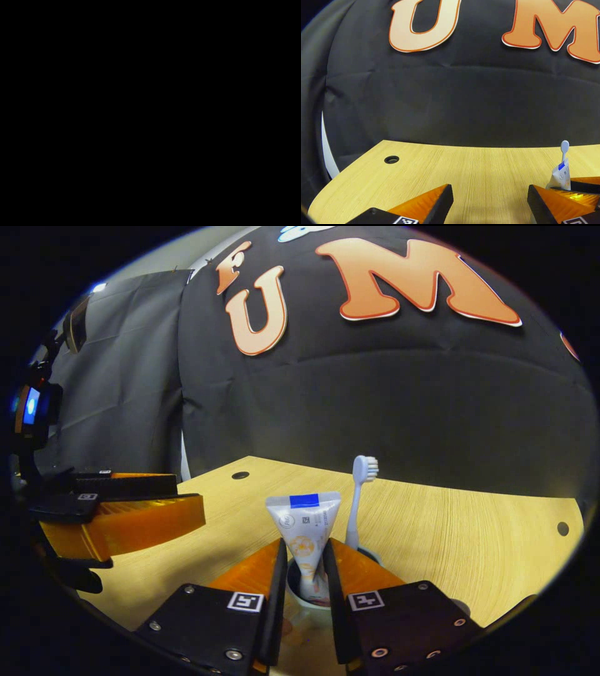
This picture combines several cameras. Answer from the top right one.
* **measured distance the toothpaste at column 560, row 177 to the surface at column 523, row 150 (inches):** 14
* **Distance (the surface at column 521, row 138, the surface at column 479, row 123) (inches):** 7
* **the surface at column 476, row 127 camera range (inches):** 20
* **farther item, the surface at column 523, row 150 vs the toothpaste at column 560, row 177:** surface at column 523, row 150
